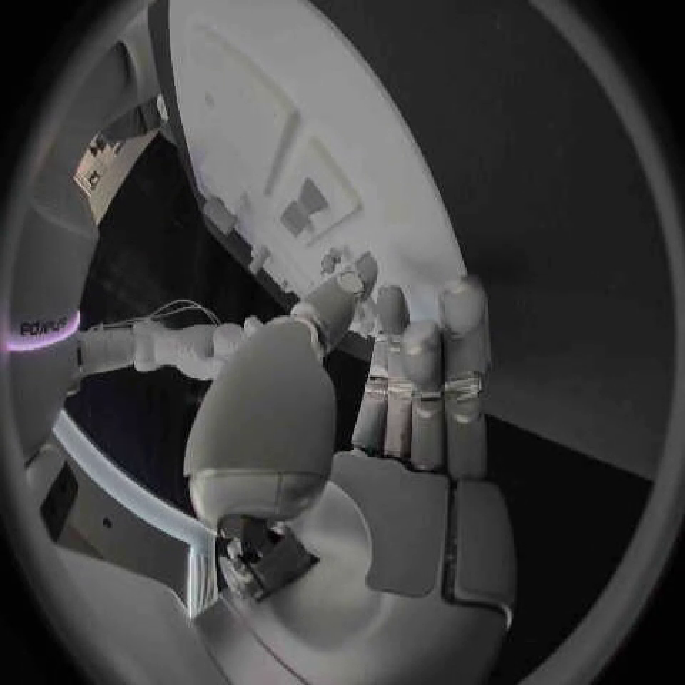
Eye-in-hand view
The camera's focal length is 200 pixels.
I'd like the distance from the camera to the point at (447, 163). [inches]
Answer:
3
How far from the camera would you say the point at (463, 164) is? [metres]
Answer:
0.07
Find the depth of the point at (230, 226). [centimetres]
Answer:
28
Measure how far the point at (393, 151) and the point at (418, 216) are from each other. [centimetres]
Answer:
4
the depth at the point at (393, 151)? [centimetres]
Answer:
8
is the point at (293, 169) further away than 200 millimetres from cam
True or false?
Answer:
False
